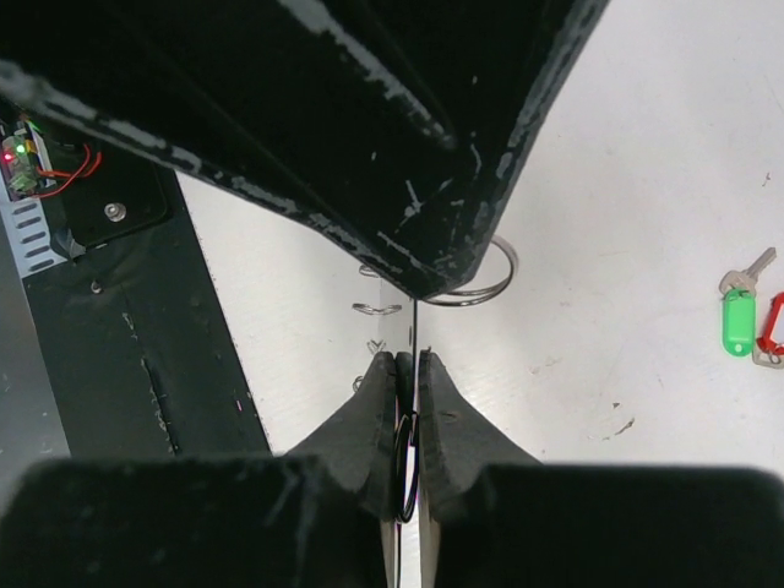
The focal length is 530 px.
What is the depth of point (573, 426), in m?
0.36
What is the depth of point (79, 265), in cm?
37.4
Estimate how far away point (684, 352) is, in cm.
37.3
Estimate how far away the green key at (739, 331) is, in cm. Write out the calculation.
Actual span: about 4.7 cm
Edge pixels: (739, 289), (739, 355)
Span in the image = 355 - 289 = 66 px
Depth = focal length * actual span / span in the image = 530 * 4.7 / 66 = 37.7 cm
